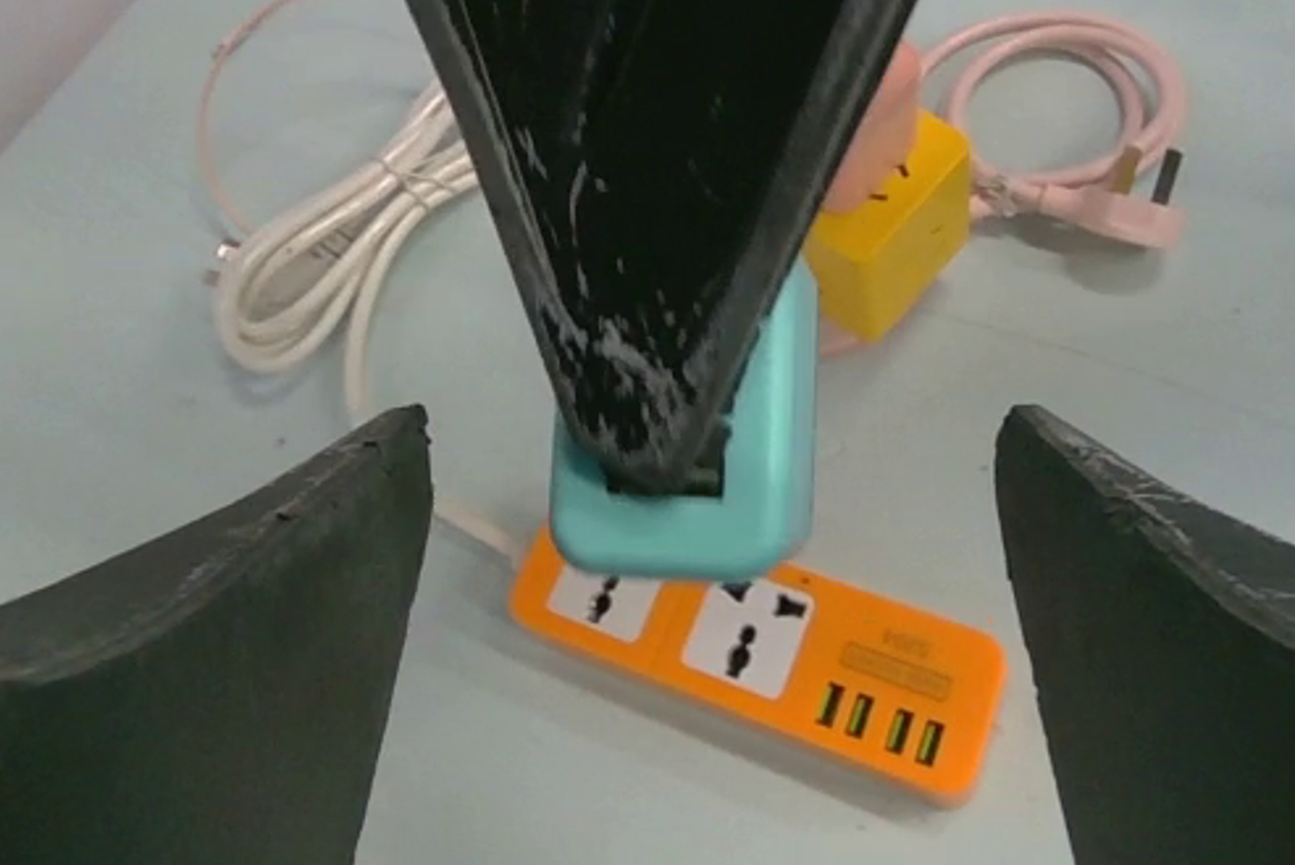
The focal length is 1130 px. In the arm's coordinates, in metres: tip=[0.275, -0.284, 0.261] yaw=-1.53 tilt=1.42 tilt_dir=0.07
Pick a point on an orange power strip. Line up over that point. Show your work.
Orange power strip: at (857, 674)
Going straight down, the gripper lands at: (710, 432)
Error right in the picture ≈ 0.000 m
Error up in the picture ≈ 0.017 m (measured parallel to the ground, though from here the point appears below the landing spot)
Picture right, in the arm's axes = (cos(yaw), sin(yaw)) = (cos(-1.53), sin(-1.53)) = (0.041, -0.999)
Picture up, in the arm's axes = (-sin(yaw), cos(yaw)) = (0.999, 0.041)
Move = error right * picture right + error up * picture up = 0.000 * (0.041, -0.999) + 0.017 * (0.999, 0.041) = (0.017, 0.001) m
Goal = tip + move = (0.275, -0.284) + (0.017, 0.001) = (0.292, -0.283) m
Length of the move = sqrt(0.017^2 + 0.001^2) = 0.017 m
Lined up to begin with (within 0.02 m)? 0.017 < 0.02, so yes
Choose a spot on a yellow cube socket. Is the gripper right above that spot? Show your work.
Yellow cube socket: at (881, 248)
Going straight down, the gripper lands at: (710, 432)
Error right in the picture ≈ 0.020 m
Error up in the picture ≈ 0.133 m
Picture right, in the arm's axes = (cos(yaw), sin(yaw)) = (cos(-1.53), sin(-1.53)) = (0.041, -0.999)
Picture up, in the arm's axes = (-sin(yaw), cos(yaw)) = (0.999, 0.041)
Move = error right * picture right + error up * picture up = 0.020 * (0.041, -0.999) + 0.133 * (0.999, 0.041) = (0.134, -0.015) m
Goal = tip + move = (0.275, -0.284) + (0.134, -0.015) = (0.409, -0.299) m
Length of the move = sqrt(0.134^2 + (-0.015)^2) = 0.135 m
Lined up (within 0.02 m)? 0.135 >= 0.02, so no
